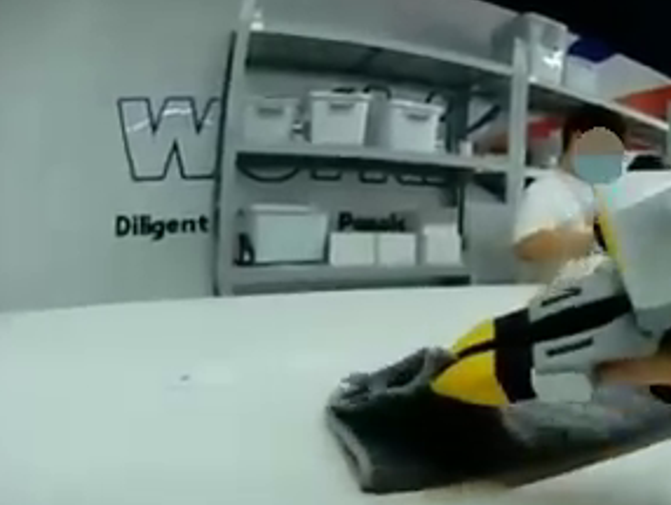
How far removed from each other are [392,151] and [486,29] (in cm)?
162.4

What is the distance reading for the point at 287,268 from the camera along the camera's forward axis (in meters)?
2.409

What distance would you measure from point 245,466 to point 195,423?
0.092 meters

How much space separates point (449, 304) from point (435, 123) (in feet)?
5.365

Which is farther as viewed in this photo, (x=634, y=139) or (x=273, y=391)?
(x=634, y=139)

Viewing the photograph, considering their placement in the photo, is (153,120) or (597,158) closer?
(597,158)

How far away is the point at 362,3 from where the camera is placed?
2.919 metres

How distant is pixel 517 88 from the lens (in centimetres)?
253.8

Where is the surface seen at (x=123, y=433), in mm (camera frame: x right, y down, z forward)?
(-182, 135, 363)

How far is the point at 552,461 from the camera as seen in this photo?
28.6 centimetres

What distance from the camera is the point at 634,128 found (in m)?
3.131

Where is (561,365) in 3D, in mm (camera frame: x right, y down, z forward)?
(114, 57, 230)

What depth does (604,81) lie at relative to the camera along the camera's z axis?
3.710m

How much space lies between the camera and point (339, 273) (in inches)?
97.88

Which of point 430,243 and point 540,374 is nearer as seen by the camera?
point 540,374

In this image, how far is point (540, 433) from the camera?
0.321 meters

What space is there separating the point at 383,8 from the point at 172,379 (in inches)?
118.91

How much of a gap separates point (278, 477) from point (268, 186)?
2.617 m

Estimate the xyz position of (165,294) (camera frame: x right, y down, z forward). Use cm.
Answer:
(-95.6, 20.0, 265.4)

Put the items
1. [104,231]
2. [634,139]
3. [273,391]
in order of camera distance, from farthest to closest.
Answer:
[634,139] > [104,231] > [273,391]

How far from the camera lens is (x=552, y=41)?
8.840ft

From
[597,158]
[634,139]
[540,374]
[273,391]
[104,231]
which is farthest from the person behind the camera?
[634,139]

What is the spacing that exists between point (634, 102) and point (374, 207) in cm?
279.2
